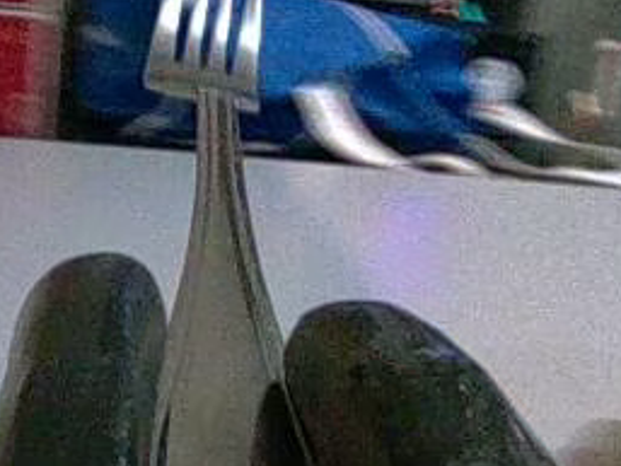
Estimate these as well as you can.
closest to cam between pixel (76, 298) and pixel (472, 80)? pixel (76, 298)
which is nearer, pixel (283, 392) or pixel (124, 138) pixel (283, 392)
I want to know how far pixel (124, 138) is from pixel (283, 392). 0.773 m
